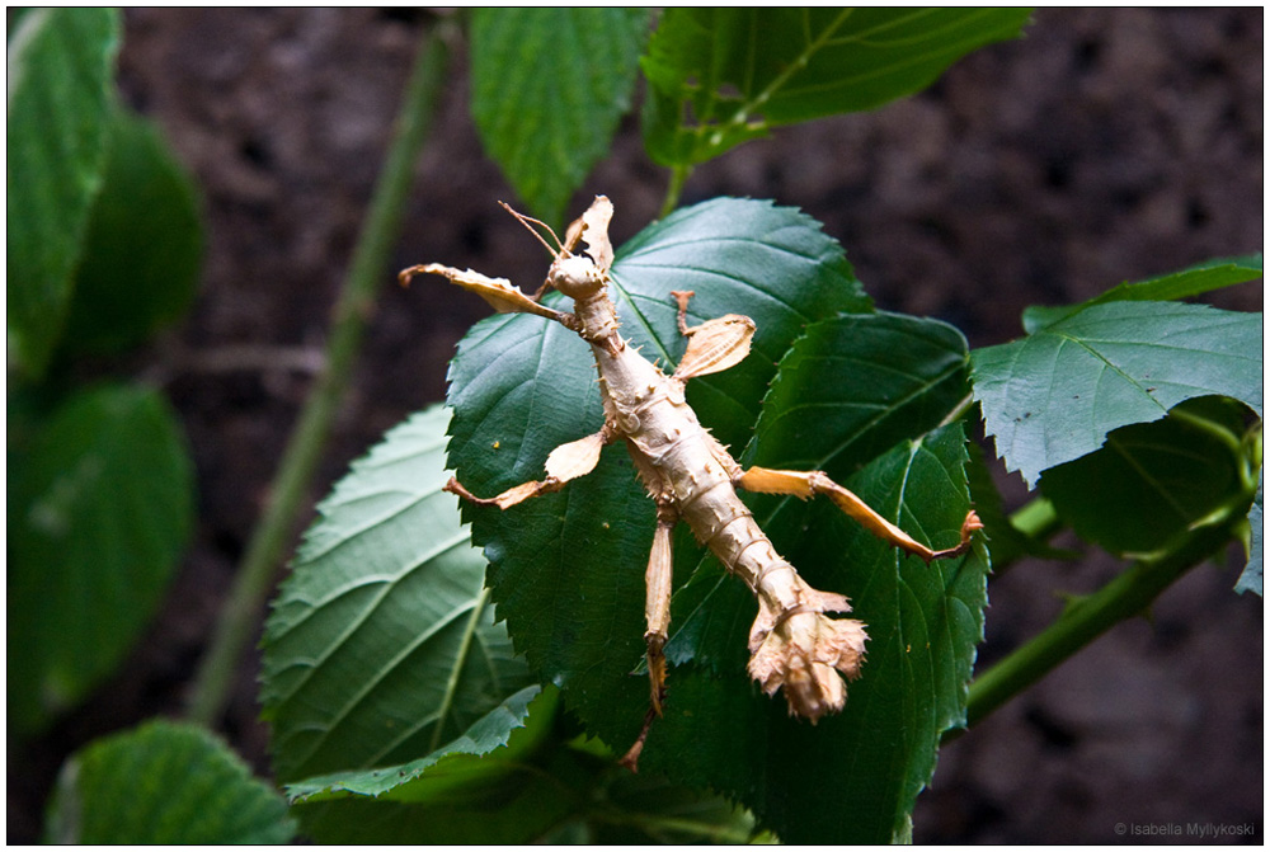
distance camera to the green leaf at <560, 405>: 19.4 centimetres
relative depth the spot at <635, 6> wrt the giant prickly stick insect at <695, 480>: 5.8 centimetres
depth at the spot at <701, 550>: 19.4 centimetres
the spot at <1040, 373> depth value: 17.9 centimetres
measured distance the green leaf at <560, 405> to the giant prickly stick insect at <695, 480>: 2.4 centimetres
